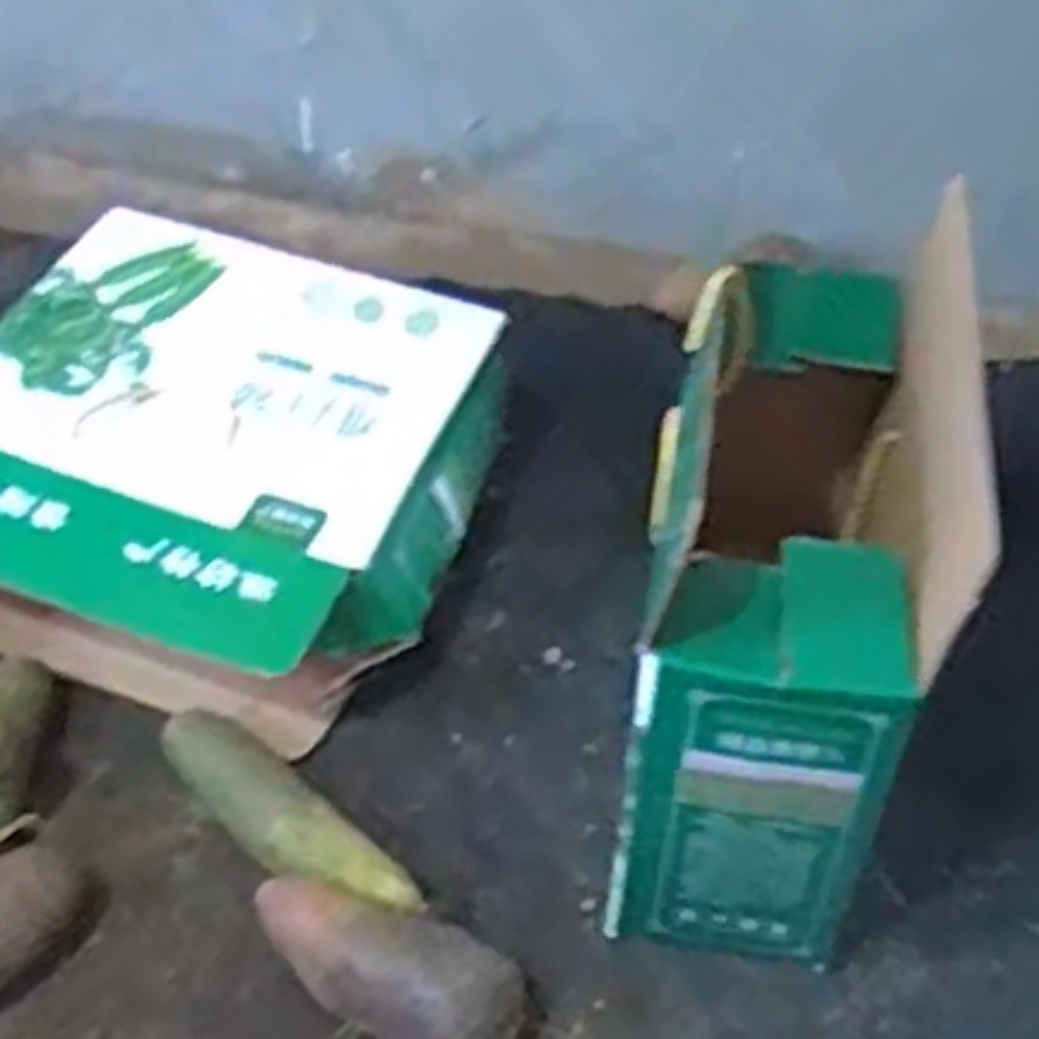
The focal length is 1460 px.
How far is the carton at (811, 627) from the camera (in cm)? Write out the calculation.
Opposite edges: (851, 271), (776, 958)
Real size ≈ 43.2 cm
Size in the image = √((851 − 776)² + (958 − 271)²) = 691 px
Distance = focal length × real size / size in the image = 1460 × 43.2 / 691 = 91.3 cm
